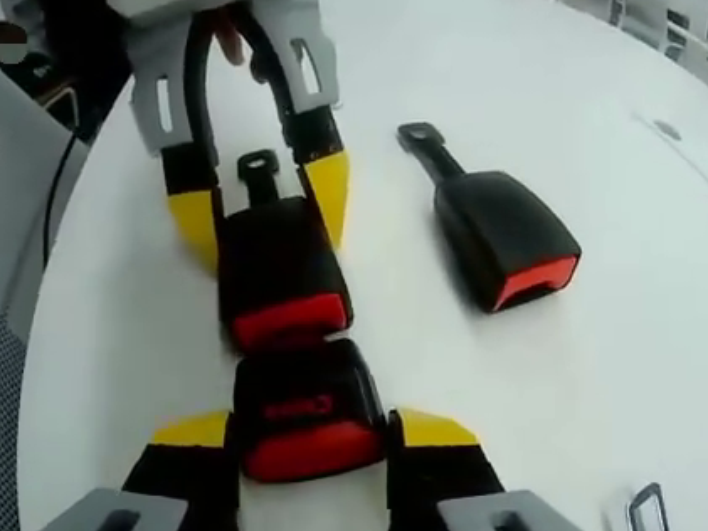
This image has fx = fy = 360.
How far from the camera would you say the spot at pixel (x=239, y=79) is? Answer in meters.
Looks like 0.351 meters.
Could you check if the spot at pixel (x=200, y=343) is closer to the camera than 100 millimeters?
No
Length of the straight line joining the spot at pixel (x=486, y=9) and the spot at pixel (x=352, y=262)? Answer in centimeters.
That's roughly 70.5 centimeters.
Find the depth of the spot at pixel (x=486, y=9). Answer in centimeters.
Estimated at 55.6 centimeters.
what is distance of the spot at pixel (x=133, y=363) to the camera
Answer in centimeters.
I'd estimate 14.8 centimeters.
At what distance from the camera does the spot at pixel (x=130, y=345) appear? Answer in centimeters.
About 15.4 centimeters from the camera.
